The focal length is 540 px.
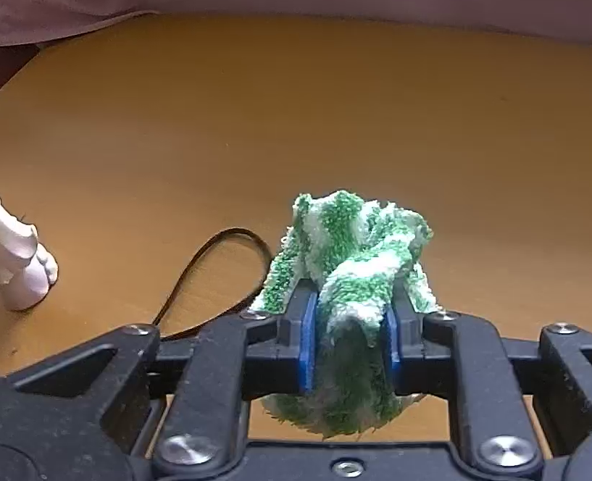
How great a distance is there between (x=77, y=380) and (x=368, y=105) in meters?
0.292

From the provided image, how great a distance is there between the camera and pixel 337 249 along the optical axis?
5.27 inches

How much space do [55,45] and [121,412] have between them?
52.5 centimetres

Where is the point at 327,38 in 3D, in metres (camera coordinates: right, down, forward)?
(0.023, -0.157, 0.396)

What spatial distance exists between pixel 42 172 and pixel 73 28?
20.8 centimetres

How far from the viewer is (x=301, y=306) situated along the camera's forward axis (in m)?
0.117

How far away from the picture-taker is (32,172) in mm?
364

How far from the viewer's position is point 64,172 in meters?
0.356

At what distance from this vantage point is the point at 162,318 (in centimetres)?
26.6

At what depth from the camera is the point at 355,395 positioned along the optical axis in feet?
0.421

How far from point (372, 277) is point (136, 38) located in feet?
1.390

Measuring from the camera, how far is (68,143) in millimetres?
376

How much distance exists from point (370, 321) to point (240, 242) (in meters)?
0.177

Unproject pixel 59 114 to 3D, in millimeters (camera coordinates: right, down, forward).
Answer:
(-198, -97, 405)

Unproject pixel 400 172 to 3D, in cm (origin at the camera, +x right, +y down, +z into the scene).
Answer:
(5.8, -3.8, 29.5)

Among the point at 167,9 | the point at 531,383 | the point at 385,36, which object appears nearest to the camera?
the point at 531,383

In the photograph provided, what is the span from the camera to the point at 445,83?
337 millimetres

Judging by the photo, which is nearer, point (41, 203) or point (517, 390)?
point (517, 390)

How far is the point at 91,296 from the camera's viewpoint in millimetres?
282

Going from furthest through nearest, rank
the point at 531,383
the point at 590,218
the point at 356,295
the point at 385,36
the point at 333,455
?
the point at 385,36 → the point at 590,218 → the point at 356,295 → the point at 531,383 → the point at 333,455

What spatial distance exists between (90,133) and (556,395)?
374 millimetres

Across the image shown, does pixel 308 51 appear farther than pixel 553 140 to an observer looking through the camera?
Yes

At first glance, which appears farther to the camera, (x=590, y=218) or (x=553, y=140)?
(x=553, y=140)
